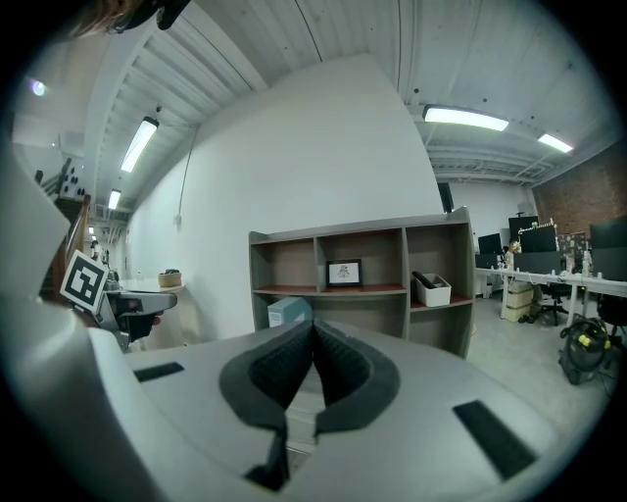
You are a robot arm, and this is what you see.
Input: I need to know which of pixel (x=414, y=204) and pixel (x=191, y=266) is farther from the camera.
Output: pixel (x=191, y=266)
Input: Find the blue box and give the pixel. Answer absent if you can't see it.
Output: (x=289, y=311)
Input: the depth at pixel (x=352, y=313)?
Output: about 587 mm
